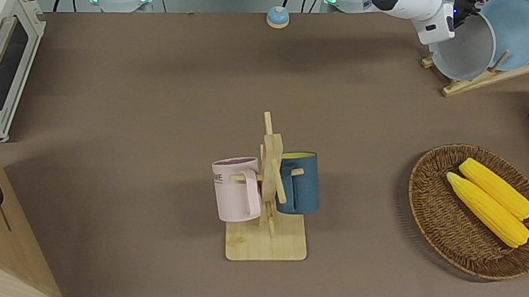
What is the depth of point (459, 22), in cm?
98.6
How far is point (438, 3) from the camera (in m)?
0.84
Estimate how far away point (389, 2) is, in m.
0.79
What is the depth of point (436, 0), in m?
0.83
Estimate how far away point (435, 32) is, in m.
0.88
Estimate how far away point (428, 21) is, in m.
0.88
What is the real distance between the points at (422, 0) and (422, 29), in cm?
10.6
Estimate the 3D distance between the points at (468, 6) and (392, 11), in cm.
26.4
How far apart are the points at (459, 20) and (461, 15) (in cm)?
2.4
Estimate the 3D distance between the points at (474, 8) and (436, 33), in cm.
18.8
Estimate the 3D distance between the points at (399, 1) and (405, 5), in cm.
1.6
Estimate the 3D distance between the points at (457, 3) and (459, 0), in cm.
0.8
